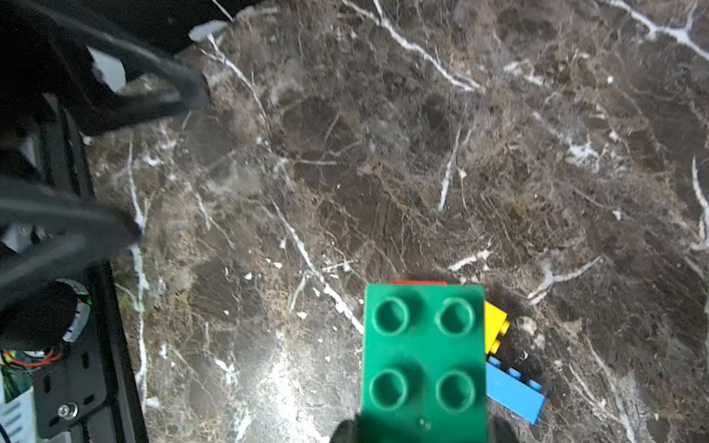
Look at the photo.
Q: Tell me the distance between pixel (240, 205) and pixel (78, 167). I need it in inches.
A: 9.0 in
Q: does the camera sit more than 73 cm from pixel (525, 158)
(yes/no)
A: no
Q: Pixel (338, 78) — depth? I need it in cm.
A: 44.0 cm
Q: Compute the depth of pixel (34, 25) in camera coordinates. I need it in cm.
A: 17.7 cm
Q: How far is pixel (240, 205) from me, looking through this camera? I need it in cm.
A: 42.0 cm
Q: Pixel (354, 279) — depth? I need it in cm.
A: 35.2 cm
